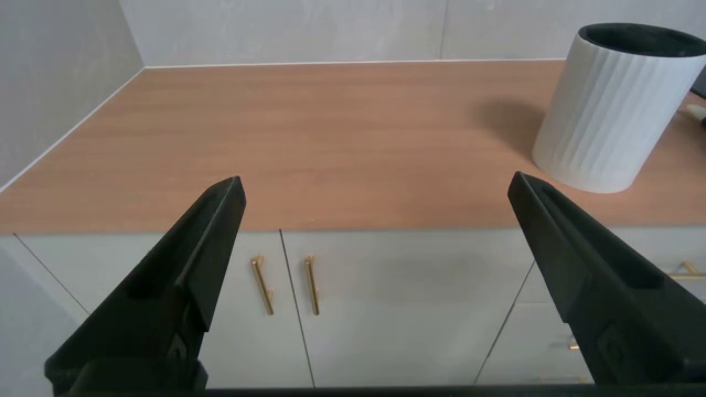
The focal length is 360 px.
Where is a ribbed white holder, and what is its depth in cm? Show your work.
Position in the image: (621, 88)
Opposite edges: (587, 189), (641, 46)
Apparent size = √((641 − 587)² + (189 − 46)²) = 153 px
Real size ≈ 19.7 cm
Distance from the camera = focal length × real size / apparent size = 360 × 19.7 / 153 = 46.4 cm
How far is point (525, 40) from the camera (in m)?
0.915
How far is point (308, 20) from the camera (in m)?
0.891
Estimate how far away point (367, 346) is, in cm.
79.2
